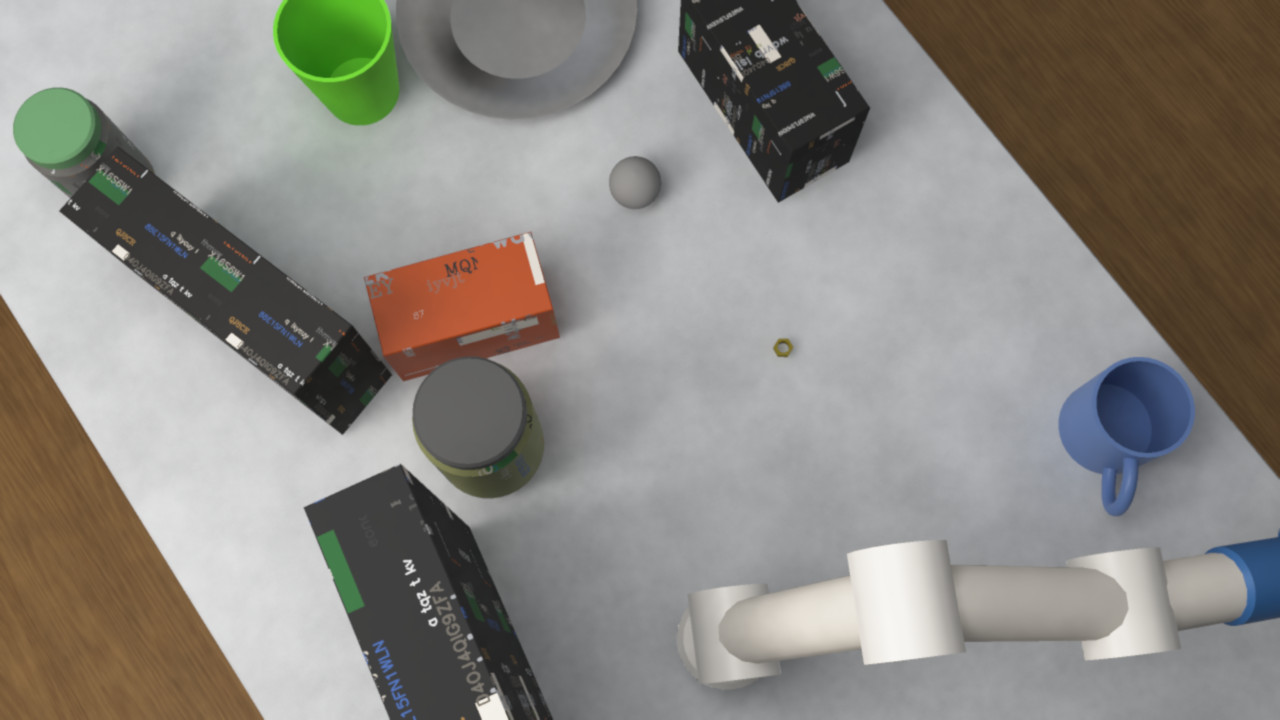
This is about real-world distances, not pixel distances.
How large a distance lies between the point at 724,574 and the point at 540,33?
0.447 m

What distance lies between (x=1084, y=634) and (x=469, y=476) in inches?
15.28

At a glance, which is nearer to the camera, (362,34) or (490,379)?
(490,379)

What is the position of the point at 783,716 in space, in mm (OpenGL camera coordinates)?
(101, -250, -945)

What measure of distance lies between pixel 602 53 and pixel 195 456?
1.426 ft

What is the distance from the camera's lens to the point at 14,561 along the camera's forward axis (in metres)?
1.806

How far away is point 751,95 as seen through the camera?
95.2 cm

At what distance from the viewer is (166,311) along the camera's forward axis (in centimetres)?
101.7

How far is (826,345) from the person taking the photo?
100.9cm

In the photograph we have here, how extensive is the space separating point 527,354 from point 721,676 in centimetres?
30.0

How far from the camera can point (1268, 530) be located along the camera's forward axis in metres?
0.975

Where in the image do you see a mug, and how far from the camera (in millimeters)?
(1131, 417), 991 millimeters

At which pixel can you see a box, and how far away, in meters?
[462, 306], 0.934 meters

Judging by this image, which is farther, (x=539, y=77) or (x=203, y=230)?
(x=539, y=77)

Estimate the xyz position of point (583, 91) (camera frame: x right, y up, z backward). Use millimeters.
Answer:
(-44, 207, -1039)

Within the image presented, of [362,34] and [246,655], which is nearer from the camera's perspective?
[246,655]

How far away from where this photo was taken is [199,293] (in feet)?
2.860

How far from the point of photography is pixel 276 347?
863mm

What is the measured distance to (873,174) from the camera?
3.416ft
